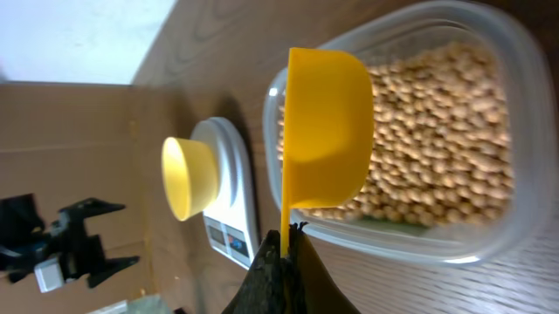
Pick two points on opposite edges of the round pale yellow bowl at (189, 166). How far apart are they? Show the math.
Physical size ~ 10.4 cm
Edge pixels: (189, 139), (189, 217)
Apparent size = 217 - 139 = 78 px
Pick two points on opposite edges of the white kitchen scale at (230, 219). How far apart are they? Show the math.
Physical size ~ 22.0 cm
Edge pixels: (214, 117), (238, 263)
Apparent size = sqrt((238 - 214)**2 + (263 - 117)**2) = 148 px
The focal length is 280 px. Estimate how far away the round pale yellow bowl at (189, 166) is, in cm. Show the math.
Depth = focal length * physical size / apparent size = 280 * 10.4 / 78 = 37.3 cm
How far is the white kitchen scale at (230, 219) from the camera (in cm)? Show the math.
Depth = focal length * physical size / apparent size = 280 * 22.0 / 148 = 41.6 cm
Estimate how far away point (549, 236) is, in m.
0.15
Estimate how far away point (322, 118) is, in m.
0.09
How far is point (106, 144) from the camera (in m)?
1.01
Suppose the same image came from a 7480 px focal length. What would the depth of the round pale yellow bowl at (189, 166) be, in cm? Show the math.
Depth = focal length * physical size / apparent size = 7480 * 10.4 / 78 = 997.3 cm
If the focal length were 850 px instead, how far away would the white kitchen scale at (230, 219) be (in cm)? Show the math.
Depth = focal length * physical size / apparent size = 850 * 22.0 / 148 = 126.4 cm
